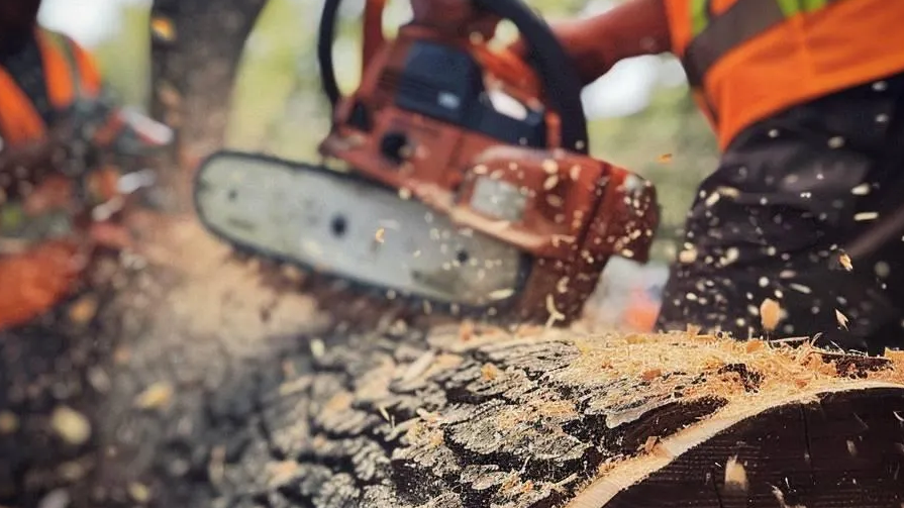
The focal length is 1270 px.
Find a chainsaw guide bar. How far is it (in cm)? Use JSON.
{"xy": [353, 231], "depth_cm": 157.4}
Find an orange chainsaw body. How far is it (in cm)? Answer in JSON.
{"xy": [491, 154], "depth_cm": 146.8}
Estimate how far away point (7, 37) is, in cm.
230.3
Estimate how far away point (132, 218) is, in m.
1.974
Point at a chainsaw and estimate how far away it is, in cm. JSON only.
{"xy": [442, 170], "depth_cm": 153.3}
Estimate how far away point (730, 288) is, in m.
1.312
